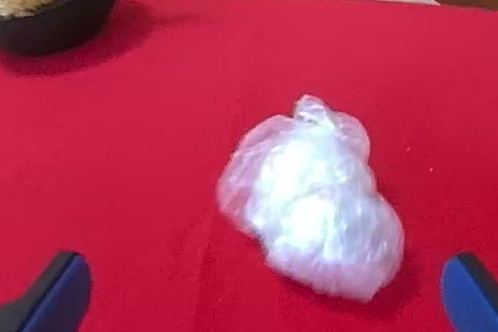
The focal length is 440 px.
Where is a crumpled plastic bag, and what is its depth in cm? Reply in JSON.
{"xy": [311, 204], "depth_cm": 16.3}
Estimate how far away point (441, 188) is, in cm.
22.1
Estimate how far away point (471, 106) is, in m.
0.276
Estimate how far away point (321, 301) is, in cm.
17.4
